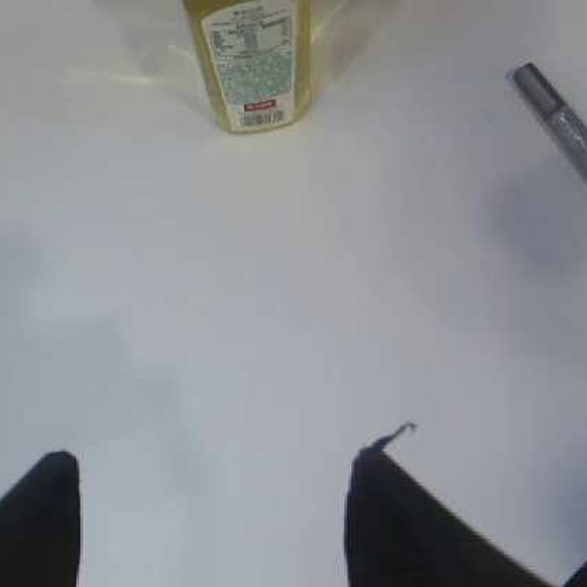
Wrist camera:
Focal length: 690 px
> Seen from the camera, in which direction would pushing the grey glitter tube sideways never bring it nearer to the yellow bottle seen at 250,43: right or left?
Right
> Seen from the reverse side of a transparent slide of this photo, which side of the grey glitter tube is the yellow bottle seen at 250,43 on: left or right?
Right
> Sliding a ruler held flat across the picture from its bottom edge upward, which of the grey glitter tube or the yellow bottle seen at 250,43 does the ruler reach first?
The grey glitter tube
